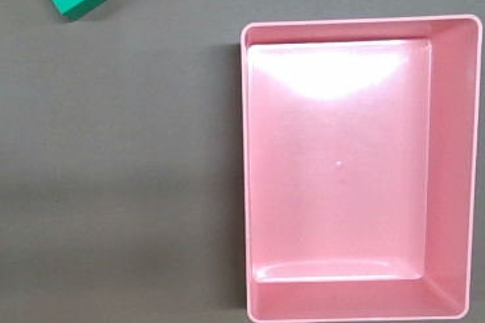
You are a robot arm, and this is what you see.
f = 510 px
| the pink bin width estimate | 255 mm |
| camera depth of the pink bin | 582 mm |
